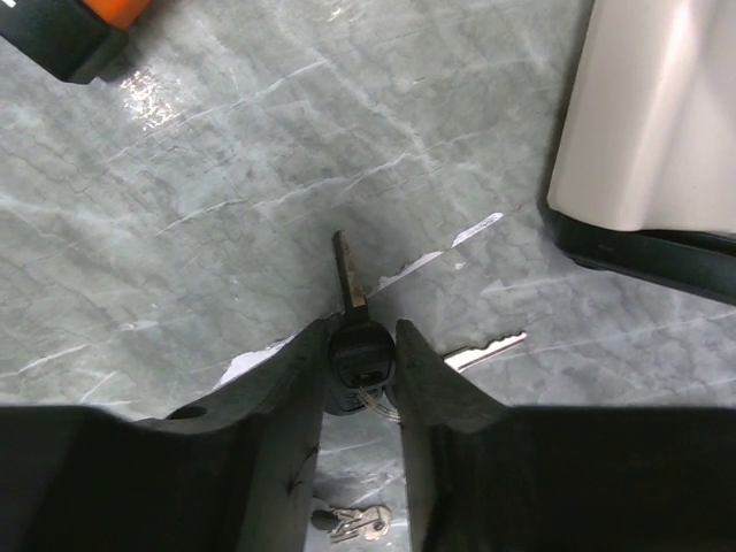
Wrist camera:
<question>Can you tell how far pixel 284,399 is from the camera, in inches? Answer in JSON.</question>
<answer>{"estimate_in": 3.3}</answer>
<question>Report the point-to-point distance between pixel 583,135 and pixel 83,327. (in inches) Answer in JSON.</question>
<answer>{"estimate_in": 6.2}</answer>
<question>Judging by depth only, is pixel 442,217 nearer to the viewer than pixel 52,35? Answer in JSON.</question>
<answer>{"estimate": false}</answer>
<question>Estimate the distance from the camera to pixel 56,314. (in inches) Answer in JSON.</question>
<answer>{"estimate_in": 5.4}</answer>
<question>distance from camera to pixel 83,327, in inches? Answer in JSON.</question>
<answer>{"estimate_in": 5.5}</answer>
<question>What's the camera's distance to pixel 583,135, in inches? Answer in JSON.</question>
<answer>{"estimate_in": 4.8}</answer>
<question>Compute the depth of pixel 340,369 in camera coordinates. (in inches) Answer in JSON.</question>
<answer>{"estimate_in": 5.2}</answer>
